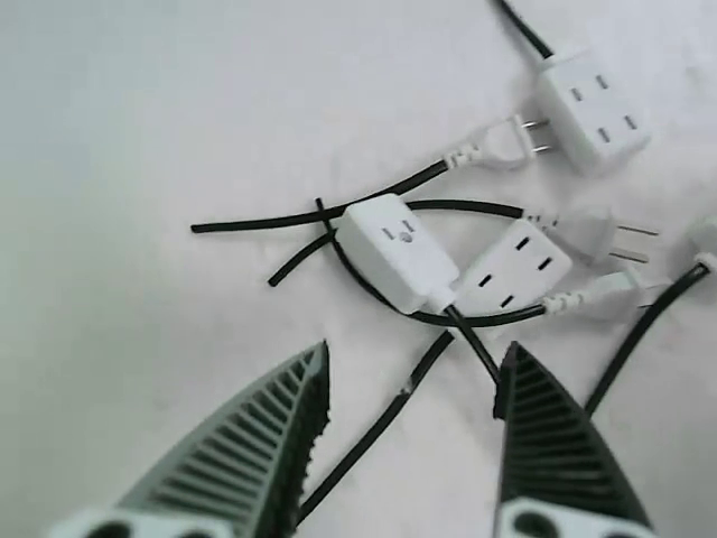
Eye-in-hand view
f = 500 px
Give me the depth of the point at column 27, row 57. 28.2 cm
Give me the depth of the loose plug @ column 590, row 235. 22.5 cm
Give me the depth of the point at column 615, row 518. 7.6 cm
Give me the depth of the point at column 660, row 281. 21.8 cm
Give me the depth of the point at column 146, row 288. 24.7 cm
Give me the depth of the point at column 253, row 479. 8.6 cm
